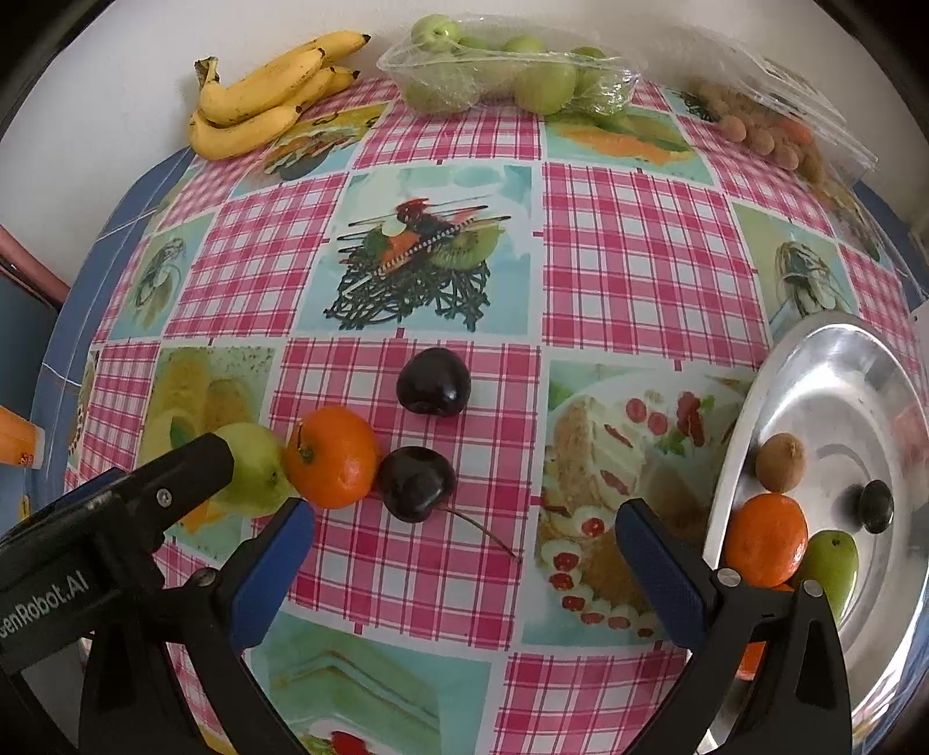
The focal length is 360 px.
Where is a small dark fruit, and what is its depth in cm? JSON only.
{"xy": [434, 384], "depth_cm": 12.3}
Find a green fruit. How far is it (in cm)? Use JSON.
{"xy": [543, 100], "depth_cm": 17.1}
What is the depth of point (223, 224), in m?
0.20
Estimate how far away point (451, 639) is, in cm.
11.3
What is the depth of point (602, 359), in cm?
13.6
